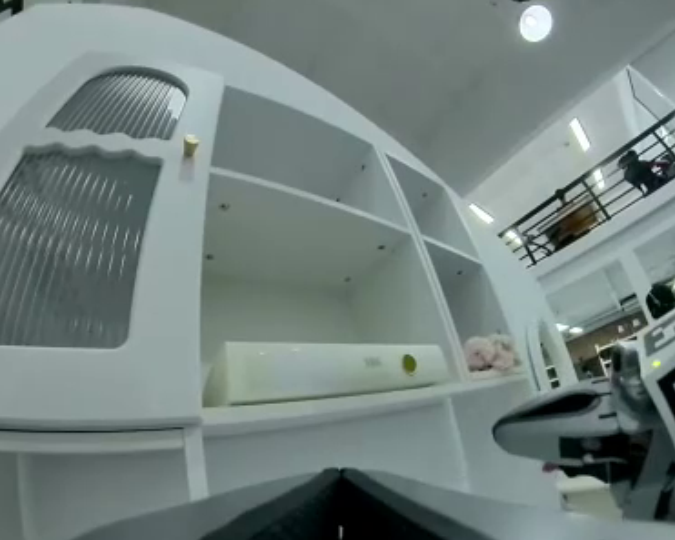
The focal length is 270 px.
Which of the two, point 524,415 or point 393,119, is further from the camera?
point 393,119

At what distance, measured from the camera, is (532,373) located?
1.134 meters

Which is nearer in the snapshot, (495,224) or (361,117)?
(361,117)

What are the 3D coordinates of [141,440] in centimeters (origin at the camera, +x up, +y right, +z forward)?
(-12.0, -14.8, 15.0)

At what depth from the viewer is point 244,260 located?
502 mm

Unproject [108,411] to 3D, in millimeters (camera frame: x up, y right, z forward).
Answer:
(-91, -162, 140)

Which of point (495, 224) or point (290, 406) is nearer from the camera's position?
point (290, 406)

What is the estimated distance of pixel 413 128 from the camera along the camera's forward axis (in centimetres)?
415.6

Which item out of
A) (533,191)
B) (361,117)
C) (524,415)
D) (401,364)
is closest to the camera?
(524,415)

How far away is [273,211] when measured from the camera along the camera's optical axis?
0.422 metres

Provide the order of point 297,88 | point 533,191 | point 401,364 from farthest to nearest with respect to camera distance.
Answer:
point 533,191
point 297,88
point 401,364

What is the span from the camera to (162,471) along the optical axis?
236 mm

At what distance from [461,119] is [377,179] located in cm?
440.3

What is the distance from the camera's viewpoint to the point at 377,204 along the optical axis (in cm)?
63.6

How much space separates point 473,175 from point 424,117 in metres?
1.575

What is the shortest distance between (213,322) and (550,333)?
206.9 cm

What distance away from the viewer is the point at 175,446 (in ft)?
0.533

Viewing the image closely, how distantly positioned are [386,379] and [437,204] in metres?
0.691

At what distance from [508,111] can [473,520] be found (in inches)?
205.82

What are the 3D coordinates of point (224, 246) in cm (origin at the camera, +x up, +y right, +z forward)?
(4.5, -19.3, 46.0)

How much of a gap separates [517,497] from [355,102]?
440.1 centimetres

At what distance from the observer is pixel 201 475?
160mm

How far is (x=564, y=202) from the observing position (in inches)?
159.63
